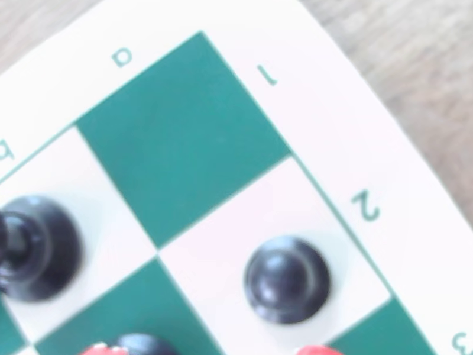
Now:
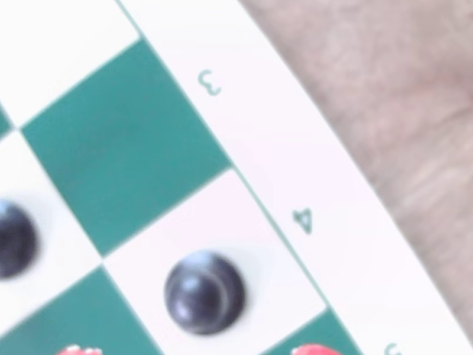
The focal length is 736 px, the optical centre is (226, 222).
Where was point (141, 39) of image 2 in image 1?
[393, 303]
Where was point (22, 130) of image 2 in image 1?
out of view
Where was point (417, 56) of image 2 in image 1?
out of view
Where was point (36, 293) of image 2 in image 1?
out of view
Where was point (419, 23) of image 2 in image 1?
out of view
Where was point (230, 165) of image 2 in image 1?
out of view
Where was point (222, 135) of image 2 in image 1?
out of view
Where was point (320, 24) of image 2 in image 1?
out of view
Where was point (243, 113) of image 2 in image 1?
out of view
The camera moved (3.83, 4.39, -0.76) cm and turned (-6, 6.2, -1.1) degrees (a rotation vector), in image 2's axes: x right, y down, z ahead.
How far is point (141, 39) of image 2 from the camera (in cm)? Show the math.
Same point in image 1: (393, 303)
Lens distortion: too large to triangulate
Depth by eye: about 16.4 cm
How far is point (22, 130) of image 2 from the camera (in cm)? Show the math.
Same point in image 1: out of view, so can't triangulate
Depth by eye: about 16.6 cm
